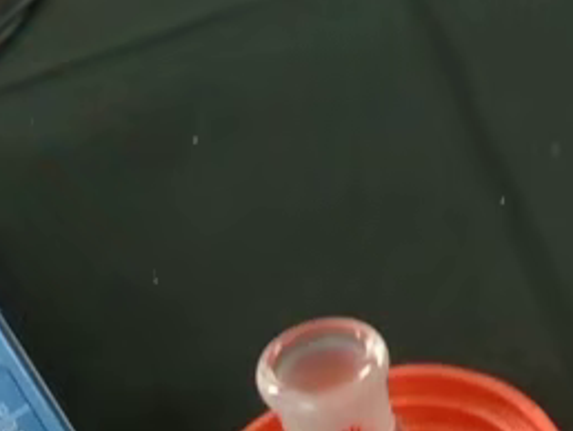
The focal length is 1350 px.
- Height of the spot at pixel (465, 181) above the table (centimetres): 0.0
